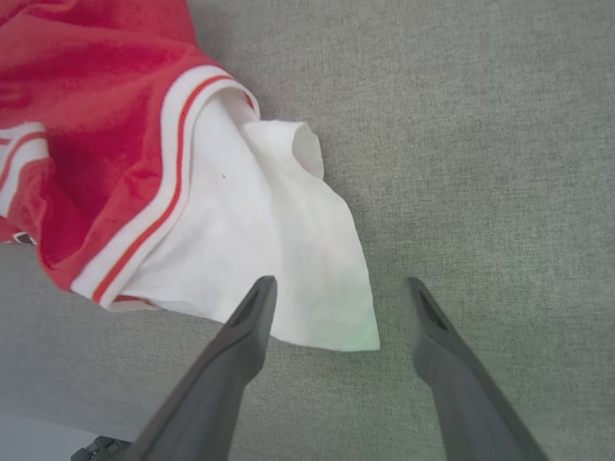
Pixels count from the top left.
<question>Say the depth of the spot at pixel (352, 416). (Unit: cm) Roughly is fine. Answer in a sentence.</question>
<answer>From the viewpoint of this photo, the spot at pixel (352, 416) is 14 centimeters away.</answer>
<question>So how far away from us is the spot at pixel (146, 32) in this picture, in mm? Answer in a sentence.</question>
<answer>Seen from the camera, the spot at pixel (146, 32) lies at a depth of 156 millimeters.</answer>
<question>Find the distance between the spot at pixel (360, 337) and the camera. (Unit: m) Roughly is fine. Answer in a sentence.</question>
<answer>Seen from the camera, the spot at pixel (360, 337) lies at a depth of 0.14 meters.</answer>
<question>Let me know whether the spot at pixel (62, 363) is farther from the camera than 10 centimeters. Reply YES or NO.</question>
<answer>YES.</answer>
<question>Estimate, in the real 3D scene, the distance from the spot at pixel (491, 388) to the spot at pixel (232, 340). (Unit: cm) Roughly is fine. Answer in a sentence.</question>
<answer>A string stretched from the spot at pixel (491, 388) to the spot at pixel (232, 340) would measure 6 centimeters.</answer>
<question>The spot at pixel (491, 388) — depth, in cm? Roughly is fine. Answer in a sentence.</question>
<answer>The estimated depth of the spot at pixel (491, 388) from the camera is 6 centimeters.</answer>
